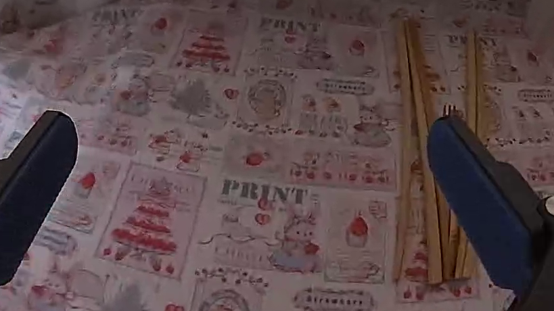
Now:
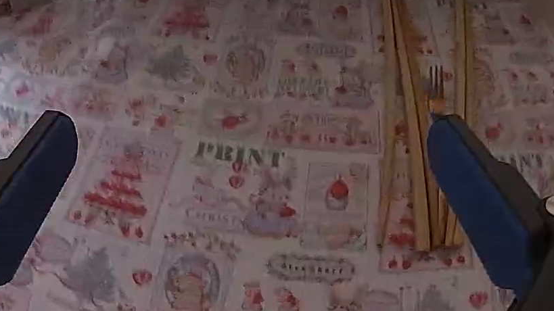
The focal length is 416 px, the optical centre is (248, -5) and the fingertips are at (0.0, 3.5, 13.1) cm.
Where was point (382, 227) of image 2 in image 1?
[398, 262]
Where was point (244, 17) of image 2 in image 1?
[263, 50]
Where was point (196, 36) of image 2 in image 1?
[216, 69]
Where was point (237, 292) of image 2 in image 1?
out of view
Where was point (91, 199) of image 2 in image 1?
[120, 235]
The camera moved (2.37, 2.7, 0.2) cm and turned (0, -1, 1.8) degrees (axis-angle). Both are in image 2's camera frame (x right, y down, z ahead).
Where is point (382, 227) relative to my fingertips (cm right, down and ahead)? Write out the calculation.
Match in image 1: (398, 262)
Lens distortion: too large to triangulate
Depth ≈ 19.2 cm
Right of the camera ≈ 7.3 cm
Down from the camera ≈ 12.6 cm
Offset = (right, down, depth) - fingertips = (7.3, 12.6, 19.2) - (0.0, 3.5, 13.1) = (7.3, 9.1, 6.1) cm
Would closing now pinch that exact spot? no
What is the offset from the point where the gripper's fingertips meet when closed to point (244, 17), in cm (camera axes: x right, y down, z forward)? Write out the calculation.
Match in image 1: (263, 50)
Lens distortion: small
Without the rotation = (263, 50) rotated by (0, 1, -1.8) degrees = (272, 49)
Shift in y = 49 - 17 = 32 px
Pixels from centre = 49 - (-5) = 54 px
Depth = (focal length · move down - pixels from centre · move ahead) / shift = (416 · 2.7 - 54 · 0.2) / 32 = (1123.2 - 10.8) / 32 = 1112.4 / 32 = 34.8 cm
Right of the camera = (x - centre x) · depth / focal length = (244 - 248) · 34.8 / 416 = -0.3 cm
Down from the camera = (y - centre y) · depth / focal length = (17 - (-5)) · 34.8 / 416 = 1.8 cm
Offset = (right, down, depth) - fingertips = (-0.3, 1.8, 34.8) - (0.0, 3.5, 13.1) = (-0.3, -1.7, 21.7) cm
Would closing now pinch that exact spot? no
